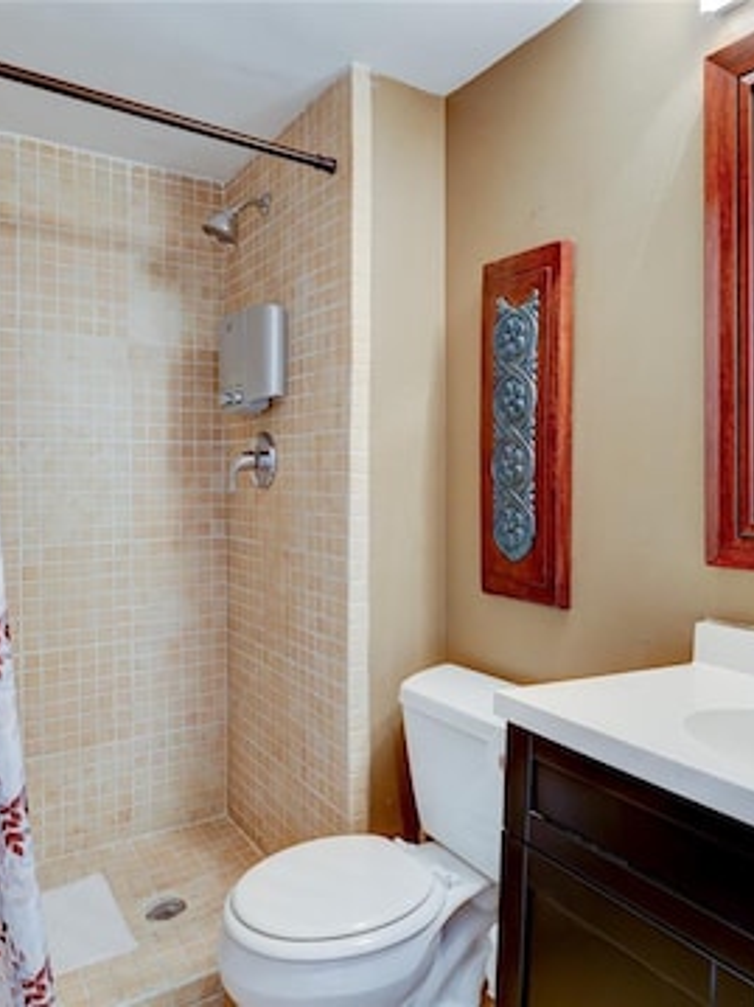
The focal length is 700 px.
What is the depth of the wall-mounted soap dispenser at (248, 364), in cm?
209.2
